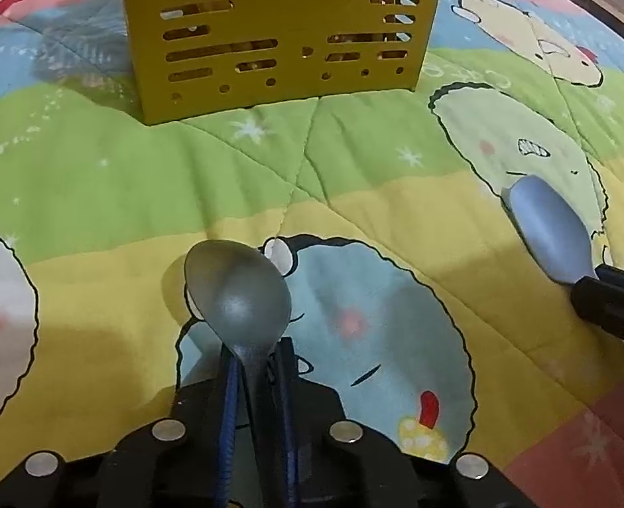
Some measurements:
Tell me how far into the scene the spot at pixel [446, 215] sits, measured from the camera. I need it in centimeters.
16.2 centimeters

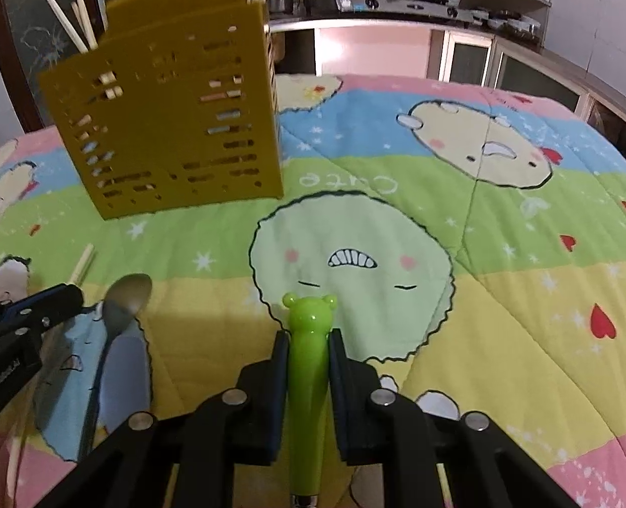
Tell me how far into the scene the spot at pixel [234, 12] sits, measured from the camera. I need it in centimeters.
11.9 centimeters

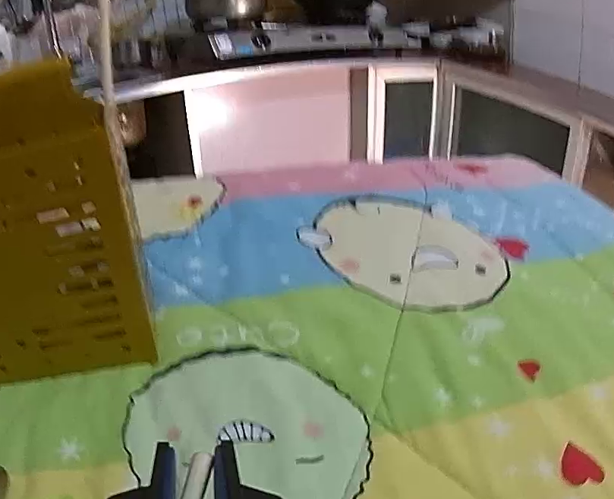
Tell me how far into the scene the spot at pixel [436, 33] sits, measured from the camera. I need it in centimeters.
182.7 centimeters

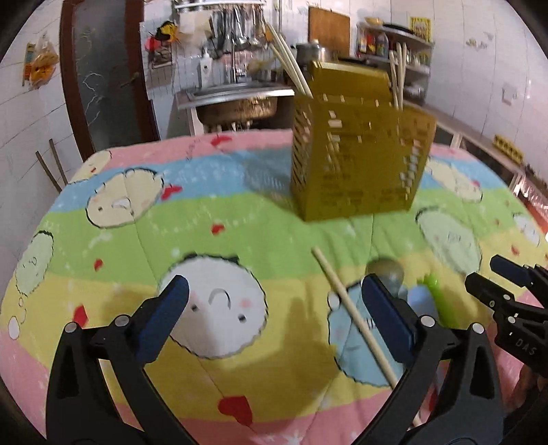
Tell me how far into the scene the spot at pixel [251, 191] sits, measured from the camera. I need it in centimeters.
25.7 centimeters

